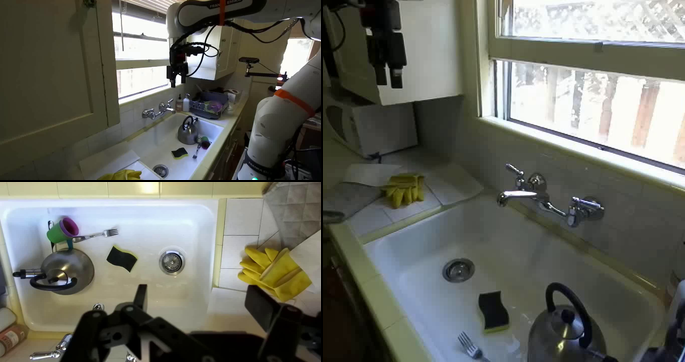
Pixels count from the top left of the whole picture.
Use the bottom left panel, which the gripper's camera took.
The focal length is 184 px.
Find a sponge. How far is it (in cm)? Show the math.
Position in the image: (122, 258)
Opposite edges: (109, 252), (134, 264)
Span in the image = √((134 - 109)² + (264 - 252)²) = 28 px
True span ≈ 11.8 cm
Depth = focal length × true span / span in the image = 184 × 11.8 / 28 = 77.5 cm
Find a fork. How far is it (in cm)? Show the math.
Position in the image: (106, 233)
Opposite edges: (72, 240), (117, 231)
Span in the image = √((117 - 72)² + (240 - 231)²) = 46 px
True span ≈ 20.0 cm
Depth = focal length × true span / span in the image = 184 × 20.0 / 46 = 80.0 cm
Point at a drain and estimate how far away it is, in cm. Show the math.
Position in the image: (172, 262)
Opposite edges: (159, 262), (184, 262)
Span in the image = 184 - 159 = 25 px
True span ≈ 10.9 cm
Depth = focal length × true span / span in the image = 184 × 10.9 / 25 = 80.2 cm
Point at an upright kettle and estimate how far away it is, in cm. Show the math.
Position in the image: (77, 267)
Opposite edges: (35, 287), (90, 259)
Span in the image = √((90 - 35)² + (287 - 259)²) = 62 px
True span ≈ 24.0 cm
Depth = focal length × true span / span in the image = 184 × 24.0 / 62 = 71.2 cm
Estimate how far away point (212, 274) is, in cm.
62.7
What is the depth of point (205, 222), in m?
0.647
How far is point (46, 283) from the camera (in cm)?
68.5
